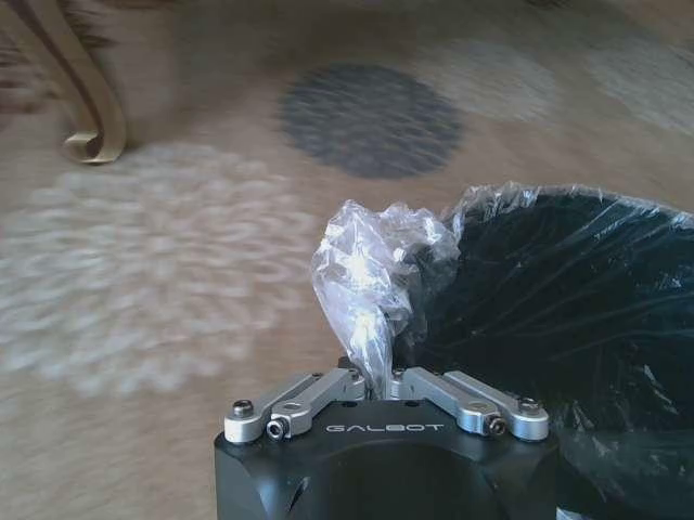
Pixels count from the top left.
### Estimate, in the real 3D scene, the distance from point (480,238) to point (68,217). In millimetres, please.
Approximately 635 millimetres

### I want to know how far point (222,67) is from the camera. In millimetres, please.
Approximately 895 millimetres

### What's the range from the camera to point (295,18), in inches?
Approximately 41.4 inches

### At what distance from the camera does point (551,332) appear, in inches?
Approximately 9.8 inches

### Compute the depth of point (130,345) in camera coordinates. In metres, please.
Approximately 0.525 metres

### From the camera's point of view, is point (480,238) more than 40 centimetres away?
No

